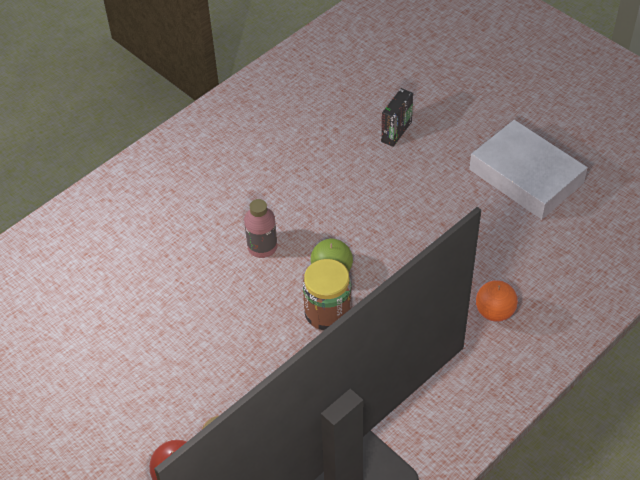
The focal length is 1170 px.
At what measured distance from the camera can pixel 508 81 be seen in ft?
7.653

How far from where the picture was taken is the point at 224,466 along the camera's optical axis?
1441 millimetres

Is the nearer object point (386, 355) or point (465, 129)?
point (386, 355)

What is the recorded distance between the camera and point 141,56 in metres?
3.495

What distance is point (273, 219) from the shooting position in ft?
6.638

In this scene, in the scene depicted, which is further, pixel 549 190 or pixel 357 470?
pixel 549 190

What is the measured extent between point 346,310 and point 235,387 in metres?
0.224

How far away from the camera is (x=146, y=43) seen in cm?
341.6

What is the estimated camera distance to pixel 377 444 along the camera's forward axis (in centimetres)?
182.9

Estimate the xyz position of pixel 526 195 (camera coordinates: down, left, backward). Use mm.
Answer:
(-80, -372, -2102)

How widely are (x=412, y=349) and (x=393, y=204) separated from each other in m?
0.526

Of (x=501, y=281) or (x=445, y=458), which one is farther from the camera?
(x=501, y=281)

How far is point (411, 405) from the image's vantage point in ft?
6.174

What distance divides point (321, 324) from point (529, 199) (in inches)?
17.96

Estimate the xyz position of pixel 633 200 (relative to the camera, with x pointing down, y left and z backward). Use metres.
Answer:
(-0.072, -0.573, -2.134)

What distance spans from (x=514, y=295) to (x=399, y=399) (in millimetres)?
321

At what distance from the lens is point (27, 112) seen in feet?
11.141
